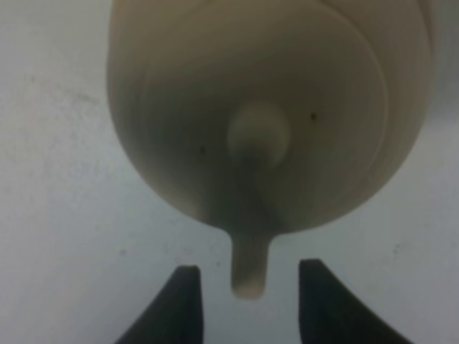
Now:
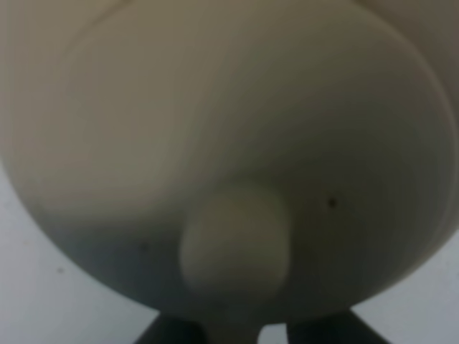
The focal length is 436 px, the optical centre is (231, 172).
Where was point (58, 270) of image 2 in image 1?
[127, 251]
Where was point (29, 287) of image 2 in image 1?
[102, 268]
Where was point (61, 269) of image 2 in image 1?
[129, 250]
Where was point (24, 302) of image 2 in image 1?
[97, 282]
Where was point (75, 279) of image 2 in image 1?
[140, 258]
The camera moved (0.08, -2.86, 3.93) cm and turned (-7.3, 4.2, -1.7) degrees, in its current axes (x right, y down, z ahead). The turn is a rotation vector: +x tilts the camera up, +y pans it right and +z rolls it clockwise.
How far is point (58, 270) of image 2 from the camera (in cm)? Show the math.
Same point in image 1: (127, 251)
Lens distortion: small
Corrected for the turn = (127, 251) rotated by (7.3, -4.2, 1.7) degrees = (93, 192)
Parallax in y = 192 − 270 = -78 px
Pixels from centre = 192 − 172 = 20 px
Depth = (focal length × move down − pixels from centre × move ahead) / parallax = (436 × (-2.86) − 20 × 3.93) / (-78) = (-1246.96 − 78.6) / (-78) = -1325.56 / (-78) = 17.0 cm
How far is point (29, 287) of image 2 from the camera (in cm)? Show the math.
Same point in image 1: (102, 268)
Lens distortion: small
Corrected for the turn = (102, 268) rotated by (7.3, -4.2, 1.7) degrees = (67, 208)
Parallax in y = 208 − 287 = -79 px
Pixels from centre = 208 − 172 = 36 px
Depth = (focal length × move down − pixels from centre × move ahead) / parallax = (436 × (-2.86) − 36 × 3.93) / (-79) = (-1246.96 − 141.48) / (-79) = -1388.44 / (-79) = 17.6 cm
